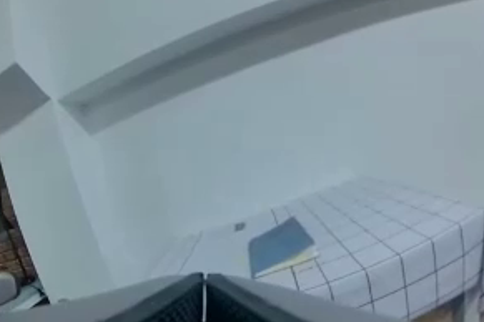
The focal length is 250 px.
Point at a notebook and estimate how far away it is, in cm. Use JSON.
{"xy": [281, 246], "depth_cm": 56.1}
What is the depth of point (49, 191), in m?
0.91
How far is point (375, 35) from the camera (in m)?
0.89
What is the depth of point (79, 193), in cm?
88.3
